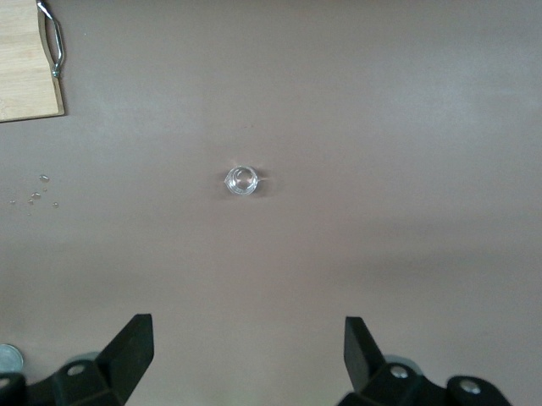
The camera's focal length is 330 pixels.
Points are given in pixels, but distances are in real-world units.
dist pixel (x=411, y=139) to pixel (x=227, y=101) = 322 millimeters.
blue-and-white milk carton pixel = Blue-and-white milk carton not found.
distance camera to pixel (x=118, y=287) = 609 millimeters.
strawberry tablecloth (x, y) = No strawberry tablecloth in view.
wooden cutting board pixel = (x=25, y=63)
